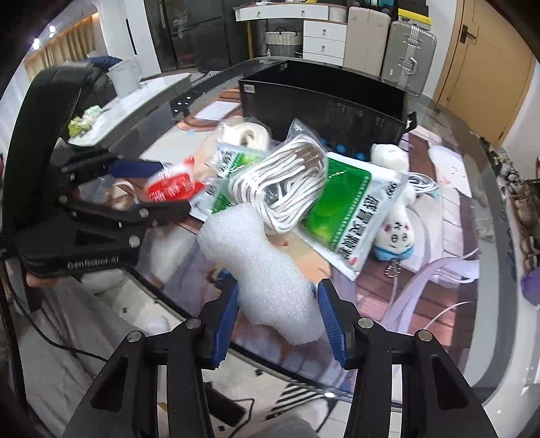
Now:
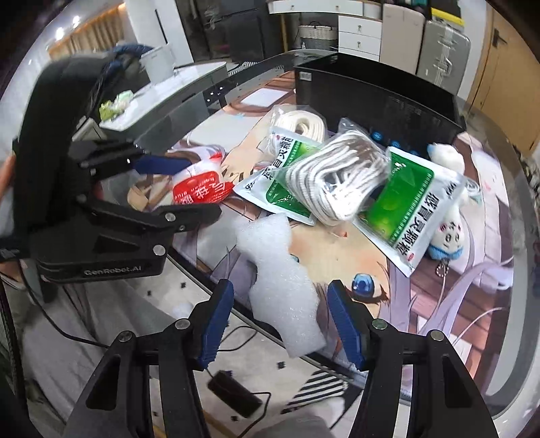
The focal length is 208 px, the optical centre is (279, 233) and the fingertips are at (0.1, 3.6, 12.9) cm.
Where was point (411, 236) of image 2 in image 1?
[352, 240]
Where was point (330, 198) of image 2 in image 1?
[269, 210]
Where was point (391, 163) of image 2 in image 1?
[328, 169]
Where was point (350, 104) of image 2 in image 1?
[295, 112]
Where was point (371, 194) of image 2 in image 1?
[313, 201]
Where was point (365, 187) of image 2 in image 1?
[311, 195]
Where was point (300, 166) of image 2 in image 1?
[242, 179]
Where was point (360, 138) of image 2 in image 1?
[309, 144]
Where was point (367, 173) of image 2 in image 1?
[313, 181]
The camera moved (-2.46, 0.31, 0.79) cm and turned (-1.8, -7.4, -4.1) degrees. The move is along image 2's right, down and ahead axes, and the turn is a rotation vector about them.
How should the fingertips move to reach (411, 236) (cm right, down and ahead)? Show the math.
Match in image 1: (352, 240)
Lens distortion: too large to triangulate
Depth by eye ≈ 12.6 cm
Right of the camera ≈ 9.4 cm
Down from the camera ≈ 0.2 cm
Offset = (right, down, depth) - fingertips = (9.4, 0.2, 12.6) - (0.1, 3.6, 12.9) = (9.3, -3.4, -0.3) cm
If I closed now, would that point be between the fingertips? no
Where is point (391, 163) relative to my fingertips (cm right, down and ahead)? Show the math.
Match in image 1: (328, 169)
Lens distortion: too large to triangulate
Depth by eye ≈ 13.0 cm
Right of the camera ≈ 8.2 cm
Down from the camera ≈ -5.1 cm
Offset = (right, down, depth) - fingertips = (8.2, -5.1, 13.0) - (0.1, 3.6, 12.9) = (8.1, -8.7, 0.1) cm
If I closed now, would that point be between the fingertips? no
